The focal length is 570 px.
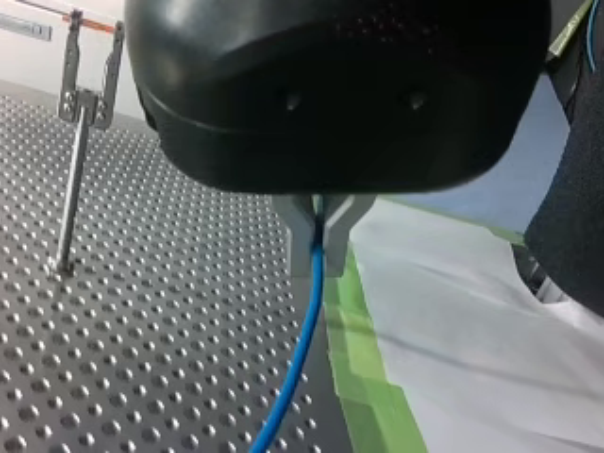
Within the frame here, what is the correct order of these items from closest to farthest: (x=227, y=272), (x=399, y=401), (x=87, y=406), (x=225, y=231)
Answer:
1. (x=87, y=406)
2. (x=399, y=401)
3. (x=227, y=272)
4. (x=225, y=231)

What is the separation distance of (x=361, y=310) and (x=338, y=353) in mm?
77

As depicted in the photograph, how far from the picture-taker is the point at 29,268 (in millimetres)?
377

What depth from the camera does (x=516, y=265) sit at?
781 mm

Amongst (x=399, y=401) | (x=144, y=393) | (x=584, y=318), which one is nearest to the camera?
(x=144, y=393)

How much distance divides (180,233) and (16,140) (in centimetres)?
20.8

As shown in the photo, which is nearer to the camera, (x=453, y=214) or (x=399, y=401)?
(x=399, y=401)

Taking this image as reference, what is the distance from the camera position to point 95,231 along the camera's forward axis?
451mm

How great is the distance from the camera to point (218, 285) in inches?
17.22

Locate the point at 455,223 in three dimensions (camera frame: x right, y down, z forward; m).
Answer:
(0.213, -0.004, 0.811)

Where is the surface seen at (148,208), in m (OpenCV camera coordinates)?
(-0.141, -0.016, 0.519)

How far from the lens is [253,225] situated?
562 millimetres

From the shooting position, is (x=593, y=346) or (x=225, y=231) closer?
(x=225, y=231)

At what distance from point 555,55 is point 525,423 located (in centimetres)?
97.2

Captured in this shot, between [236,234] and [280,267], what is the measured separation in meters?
0.06

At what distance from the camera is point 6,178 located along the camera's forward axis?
480 millimetres

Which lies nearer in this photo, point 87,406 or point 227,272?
point 87,406

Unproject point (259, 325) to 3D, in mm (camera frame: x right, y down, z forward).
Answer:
(-30, 71, 408)

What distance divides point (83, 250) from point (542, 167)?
33.80 inches

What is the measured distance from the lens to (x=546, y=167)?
3.419 ft

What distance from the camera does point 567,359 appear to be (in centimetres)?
56.0

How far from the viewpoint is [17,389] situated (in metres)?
0.28

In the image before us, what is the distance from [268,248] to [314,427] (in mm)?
221
